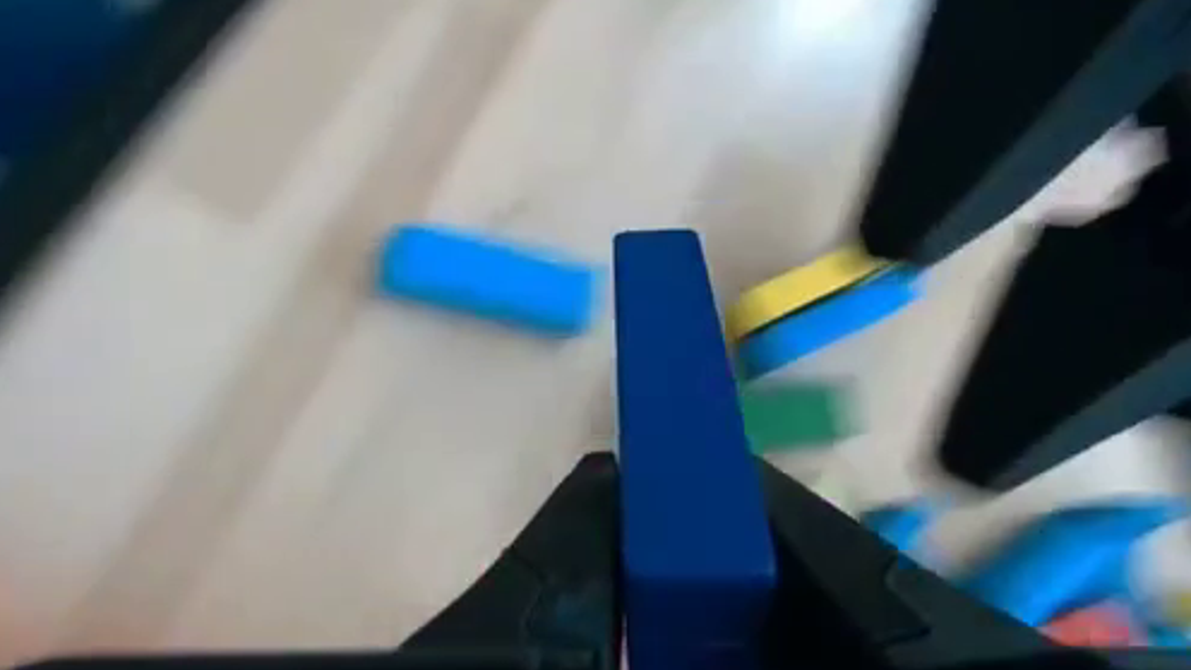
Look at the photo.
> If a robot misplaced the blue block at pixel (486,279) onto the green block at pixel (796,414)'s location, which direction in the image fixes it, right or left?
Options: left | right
left
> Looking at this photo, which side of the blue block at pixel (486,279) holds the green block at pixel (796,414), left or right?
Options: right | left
right
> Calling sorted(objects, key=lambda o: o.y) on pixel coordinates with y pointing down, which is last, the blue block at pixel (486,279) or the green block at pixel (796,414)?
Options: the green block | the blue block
the green block
